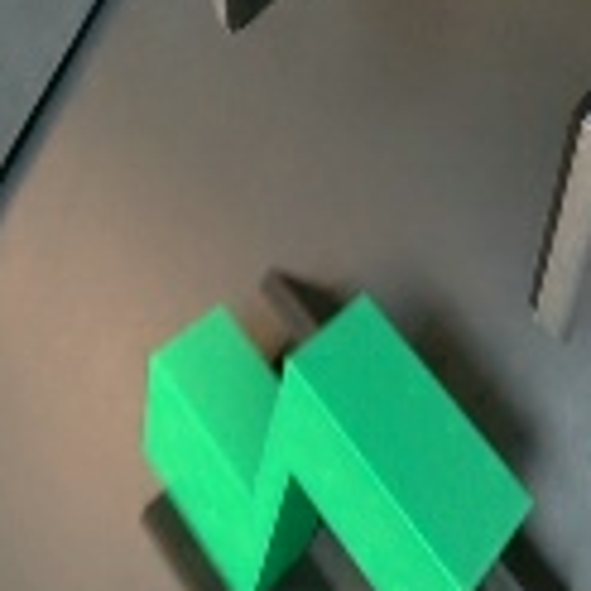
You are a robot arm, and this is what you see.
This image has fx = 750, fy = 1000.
Of the spot at column 314, row 218 and the spot at column 7, row 156, the one sitting further away is the spot at column 7, row 156.
Between the spot at column 136, row 146 and the spot at column 468, row 583, the nearer to the camera turns out to be the spot at column 468, row 583.
Taking depth into account, the spot at column 468, row 583 and the spot at column 184, row 103 are 20.4 cm apart.
The estimated depth of the spot at column 170, row 175 from the camera is 31.8 cm.
Ranking the spot at column 425, row 300 and the spot at column 184, row 103 by depth, the farther comes out as the spot at column 184, row 103.
